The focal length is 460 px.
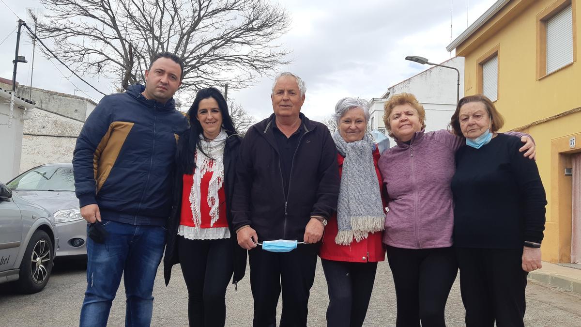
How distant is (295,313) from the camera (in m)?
3.23

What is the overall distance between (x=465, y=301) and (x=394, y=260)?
53cm

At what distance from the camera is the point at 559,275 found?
7844 millimetres

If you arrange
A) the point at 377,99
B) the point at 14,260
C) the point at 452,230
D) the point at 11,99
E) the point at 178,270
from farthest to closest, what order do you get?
1. the point at 377,99
2. the point at 11,99
3. the point at 178,270
4. the point at 14,260
5. the point at 452,230

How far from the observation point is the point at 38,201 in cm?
699

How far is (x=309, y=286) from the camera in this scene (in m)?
3.24

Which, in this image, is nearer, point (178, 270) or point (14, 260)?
point (14, 260)

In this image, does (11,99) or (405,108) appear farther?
(11,99)

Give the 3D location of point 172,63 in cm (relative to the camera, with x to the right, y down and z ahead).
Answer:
(-88, -74, 345)

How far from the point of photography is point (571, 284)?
7242 millimetres

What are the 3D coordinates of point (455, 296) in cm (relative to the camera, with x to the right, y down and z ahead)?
(217, 175, 612)

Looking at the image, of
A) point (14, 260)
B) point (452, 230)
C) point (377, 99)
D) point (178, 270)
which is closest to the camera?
point (452, 230)

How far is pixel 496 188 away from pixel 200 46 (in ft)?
63.4

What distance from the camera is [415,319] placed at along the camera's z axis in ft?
10.7

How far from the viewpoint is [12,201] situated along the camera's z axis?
17.7ft

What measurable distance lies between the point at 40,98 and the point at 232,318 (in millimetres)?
31430

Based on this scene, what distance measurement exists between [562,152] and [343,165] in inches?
328

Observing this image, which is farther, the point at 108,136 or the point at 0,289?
the point at 0,289

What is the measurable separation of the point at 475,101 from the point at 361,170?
0.92 m

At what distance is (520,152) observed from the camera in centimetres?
296

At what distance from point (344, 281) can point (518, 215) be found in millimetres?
1208

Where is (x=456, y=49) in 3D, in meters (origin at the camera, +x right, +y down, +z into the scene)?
(5.43, -3.72, 15.21)

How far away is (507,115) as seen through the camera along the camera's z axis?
40.1 feet
